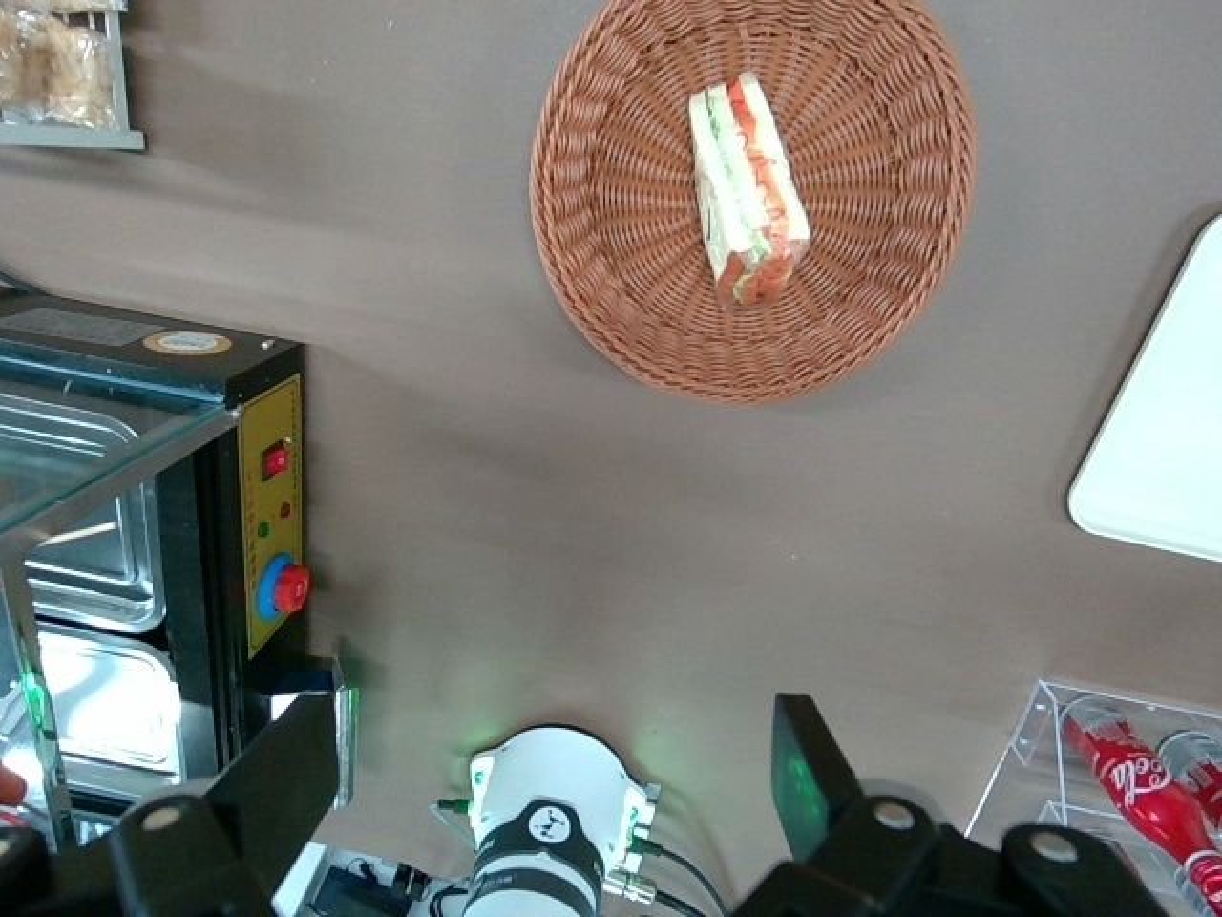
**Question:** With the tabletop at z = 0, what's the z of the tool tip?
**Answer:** 0.461 m.

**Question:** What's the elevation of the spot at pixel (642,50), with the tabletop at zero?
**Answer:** 0.017 m.

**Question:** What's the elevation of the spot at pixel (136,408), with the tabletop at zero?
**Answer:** 0.128 m.

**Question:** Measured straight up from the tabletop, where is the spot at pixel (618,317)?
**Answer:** 0.032 m.

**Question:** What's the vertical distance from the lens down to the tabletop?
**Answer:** 0.590 m.

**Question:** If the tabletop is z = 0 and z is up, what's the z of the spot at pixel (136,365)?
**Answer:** 0.120 m.

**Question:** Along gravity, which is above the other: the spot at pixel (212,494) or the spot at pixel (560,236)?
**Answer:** The spot at pixel (212,494).

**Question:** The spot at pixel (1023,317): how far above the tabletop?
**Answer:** 0.000 m.

